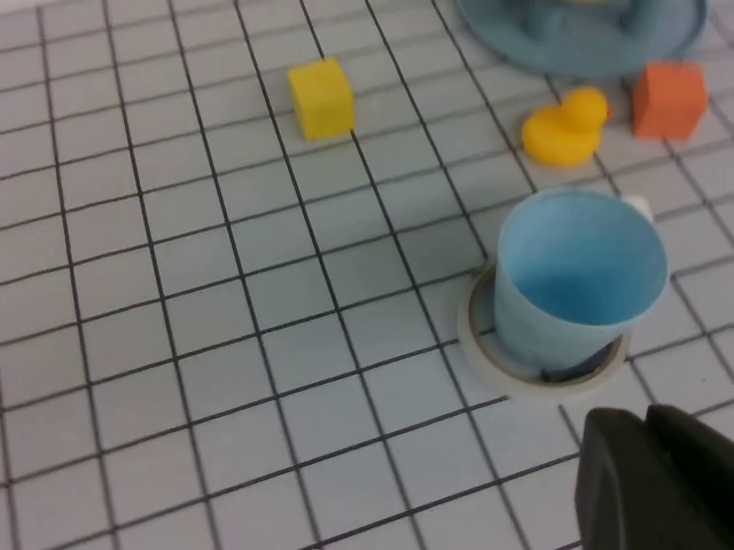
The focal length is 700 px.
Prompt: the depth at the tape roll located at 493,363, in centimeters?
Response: 38.9 centimeters

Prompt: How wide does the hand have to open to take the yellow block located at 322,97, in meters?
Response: 0.039 meters

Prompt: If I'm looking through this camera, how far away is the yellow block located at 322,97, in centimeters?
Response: 45.9 centimeters

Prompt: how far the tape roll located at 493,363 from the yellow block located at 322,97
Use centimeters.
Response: 20.7 centimeters

